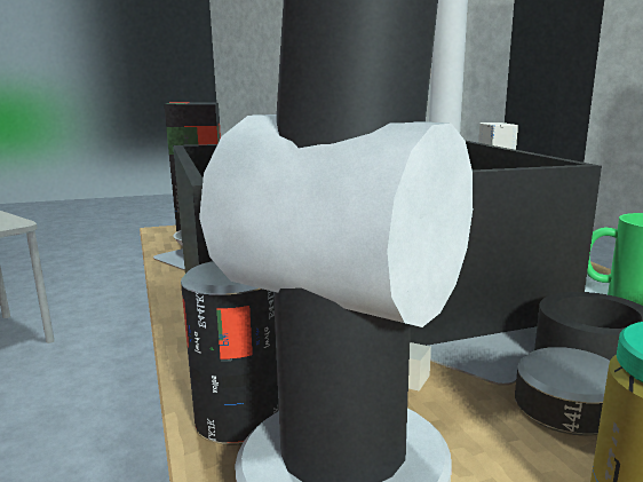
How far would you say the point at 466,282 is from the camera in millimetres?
538

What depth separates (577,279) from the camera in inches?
22.78

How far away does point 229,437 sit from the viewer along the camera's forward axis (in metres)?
0.398

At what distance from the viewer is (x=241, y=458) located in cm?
33.5

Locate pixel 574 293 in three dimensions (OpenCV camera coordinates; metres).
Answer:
(0.255, 0.053, 0.539)

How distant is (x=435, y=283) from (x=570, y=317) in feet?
1.067

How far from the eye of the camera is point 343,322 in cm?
27.6

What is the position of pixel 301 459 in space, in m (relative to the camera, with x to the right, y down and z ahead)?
(-0.011, 0.121, 0.308)

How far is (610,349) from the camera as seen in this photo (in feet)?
1.476

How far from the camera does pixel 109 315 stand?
96.54 inches

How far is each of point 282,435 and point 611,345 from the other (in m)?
0.295

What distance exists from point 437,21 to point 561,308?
0.511 metres

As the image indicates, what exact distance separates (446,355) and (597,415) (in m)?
0.159

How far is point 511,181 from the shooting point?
523 millimetres

